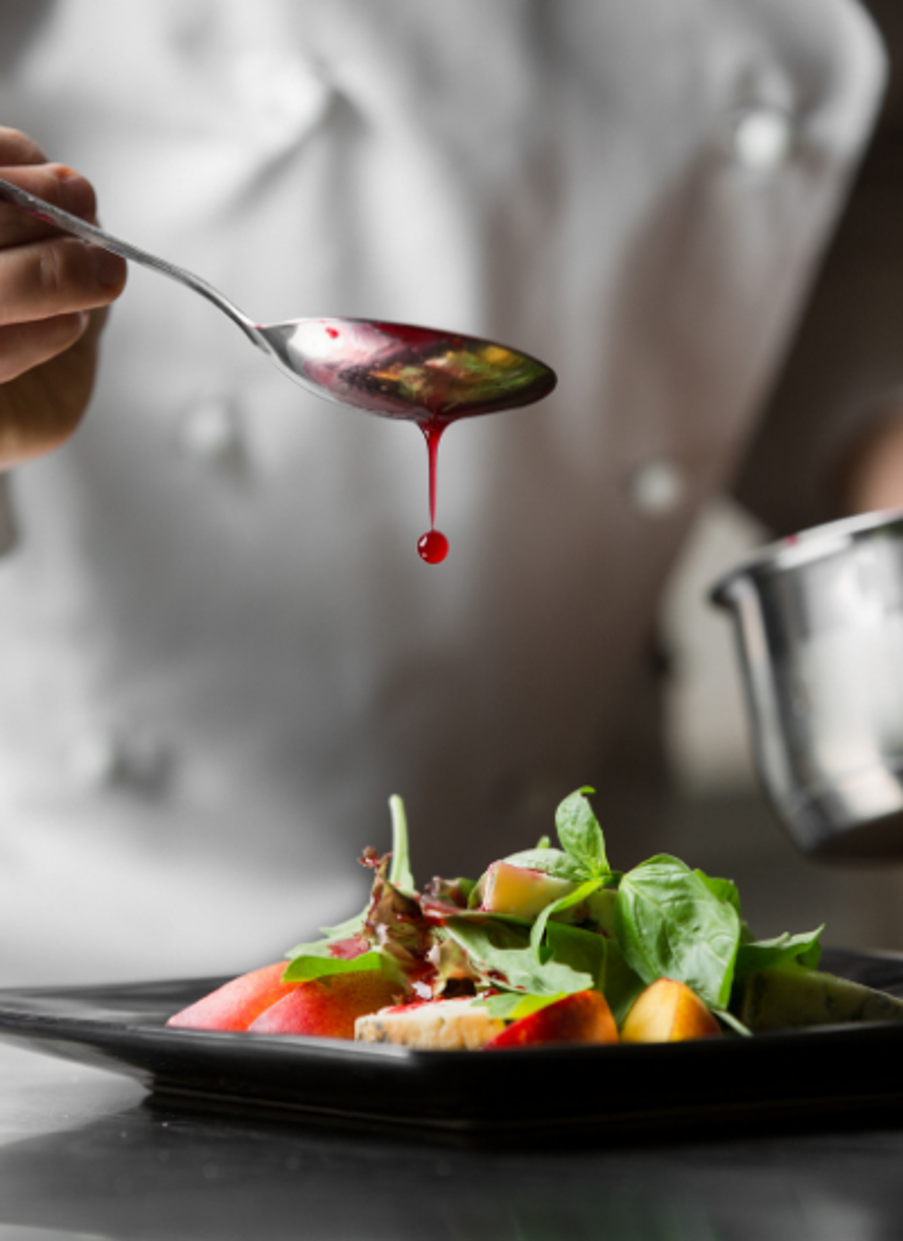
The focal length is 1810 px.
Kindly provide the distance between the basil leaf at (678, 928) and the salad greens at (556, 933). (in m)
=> 0.028
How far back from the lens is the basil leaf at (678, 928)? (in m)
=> 0.418
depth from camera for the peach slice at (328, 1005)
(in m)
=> 0.435
